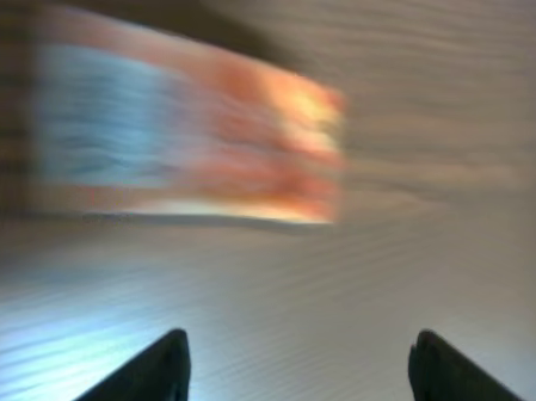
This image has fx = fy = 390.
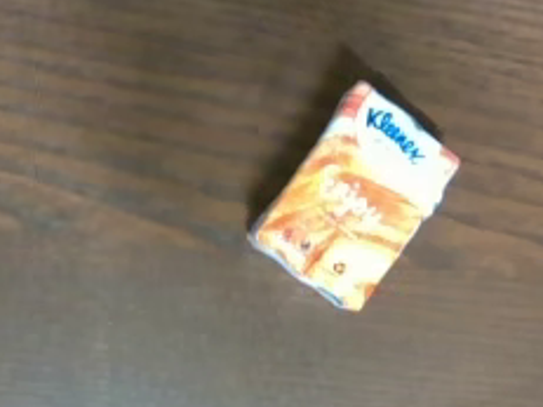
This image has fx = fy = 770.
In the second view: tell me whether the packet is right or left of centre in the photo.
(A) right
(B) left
A

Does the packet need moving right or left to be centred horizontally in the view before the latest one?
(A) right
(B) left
A

